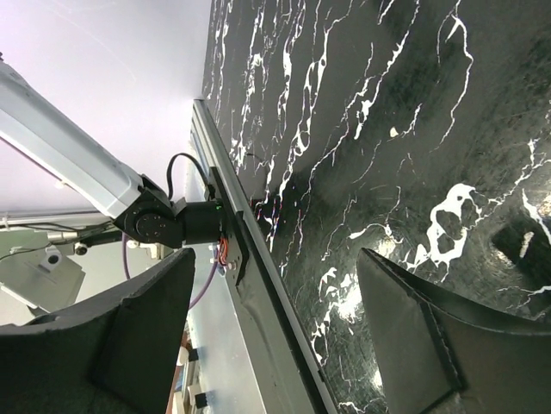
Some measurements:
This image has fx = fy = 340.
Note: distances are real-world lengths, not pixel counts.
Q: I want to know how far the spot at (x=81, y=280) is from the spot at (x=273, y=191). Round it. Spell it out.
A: Thirty-seven inches
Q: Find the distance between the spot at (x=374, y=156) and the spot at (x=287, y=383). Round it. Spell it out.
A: Ten inches
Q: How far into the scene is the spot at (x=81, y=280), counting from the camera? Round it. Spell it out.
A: Forty-one inches
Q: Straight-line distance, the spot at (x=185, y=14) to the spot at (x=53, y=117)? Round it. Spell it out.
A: Thirteen inches
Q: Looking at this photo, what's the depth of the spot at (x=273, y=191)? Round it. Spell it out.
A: Fourteen inches
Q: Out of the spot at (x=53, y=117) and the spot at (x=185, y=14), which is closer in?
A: The spot at (x=53, y=117)
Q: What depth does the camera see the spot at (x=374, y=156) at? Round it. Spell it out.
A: Eight inches
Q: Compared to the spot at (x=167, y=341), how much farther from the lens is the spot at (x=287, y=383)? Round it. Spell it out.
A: Nine inches
